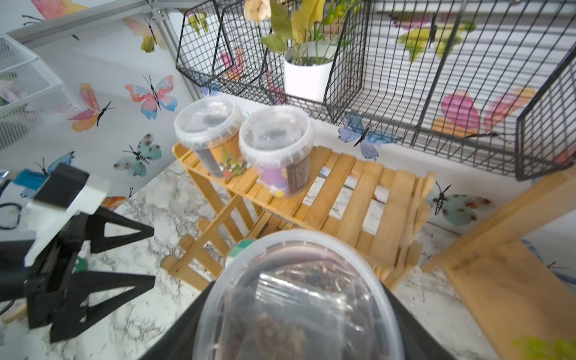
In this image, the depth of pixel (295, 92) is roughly 299 mm.
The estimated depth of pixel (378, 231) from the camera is 182 mm.
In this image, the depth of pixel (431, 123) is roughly 365 mm.
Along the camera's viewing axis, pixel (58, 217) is 187 mm out.
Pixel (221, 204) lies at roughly 374 mm from the camera.
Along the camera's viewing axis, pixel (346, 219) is 192 mm out.
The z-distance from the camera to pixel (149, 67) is 612 mm.
